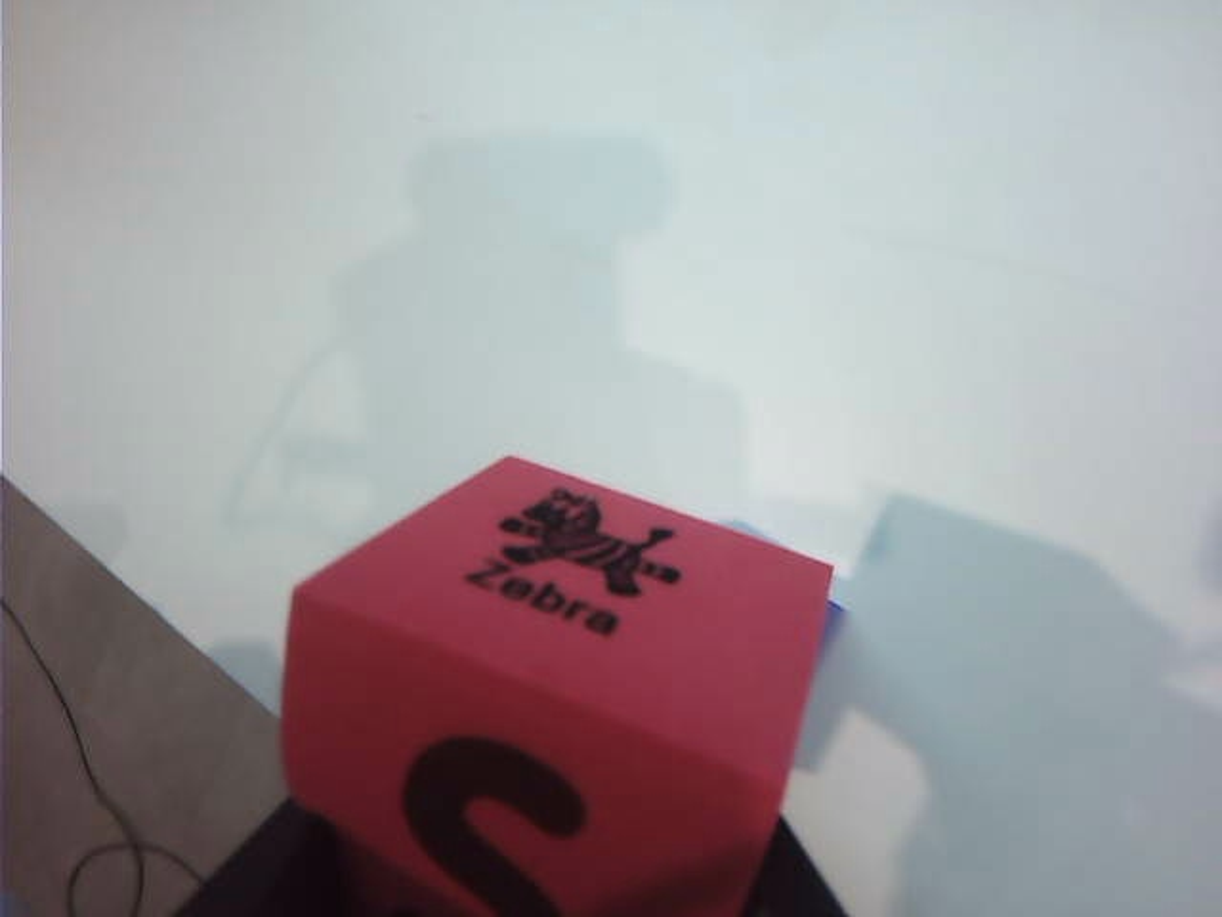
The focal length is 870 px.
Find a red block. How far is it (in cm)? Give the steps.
Position in the image: (554, 669)
Endpoints: (292, 618), (786, 783)
Size in pixels = √((786 − 292)² + (783 − 618)²) = 521 px
Actual size ≈ 4.8 cm
Depth = focal length × actual size / size in pixels = 870 × 4.8 / 521 = 8.0 cm
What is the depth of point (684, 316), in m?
0.270
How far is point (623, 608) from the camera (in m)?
0.094
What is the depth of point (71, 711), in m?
1.298
